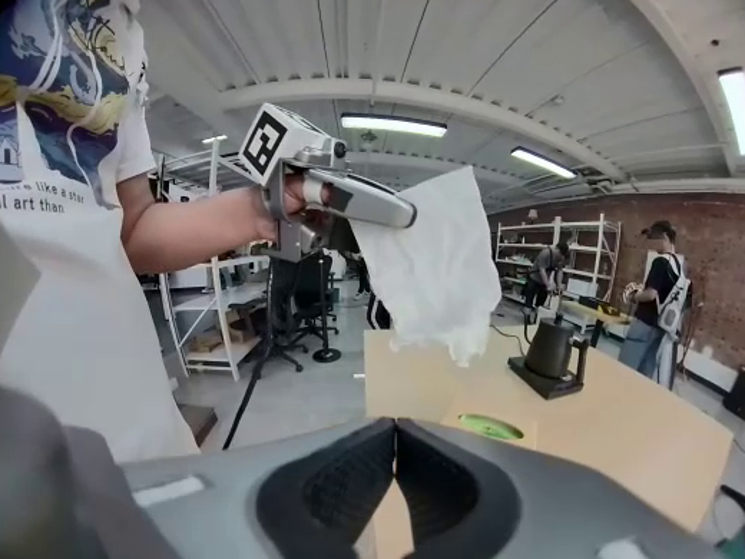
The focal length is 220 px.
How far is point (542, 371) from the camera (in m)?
0.523
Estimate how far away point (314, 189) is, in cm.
18.5
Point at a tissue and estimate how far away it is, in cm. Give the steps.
Position in the image: (433, 273)
Endpoints: (378, 296), (490, 258)
Size in the image = √((490 − 378)² + (296 − 258)²) = 118 px
Physical size ≈ 12.0 cm
Distance from the camera = focal length × physical size ÷ size in the image = 220 × 12.0 ÷ 118 = 22.4 cm
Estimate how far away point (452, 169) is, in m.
3.579
